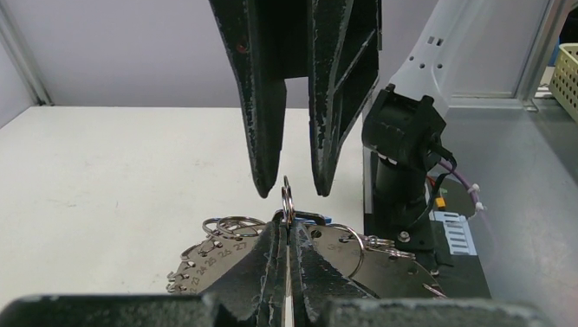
Q: How far into the scene is the point at <450, 39>, counting from the camera?
A: Around 16.0 in
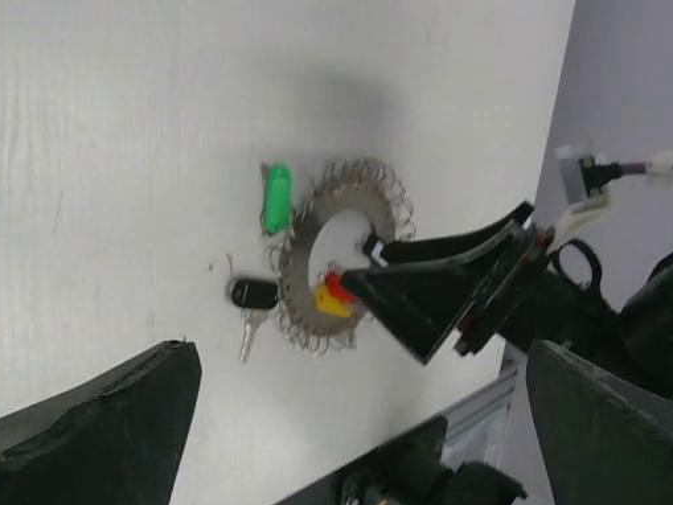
Q: How far into the scene is the point at <229, 98>, counting from the camera?
A: Around 14.8 in
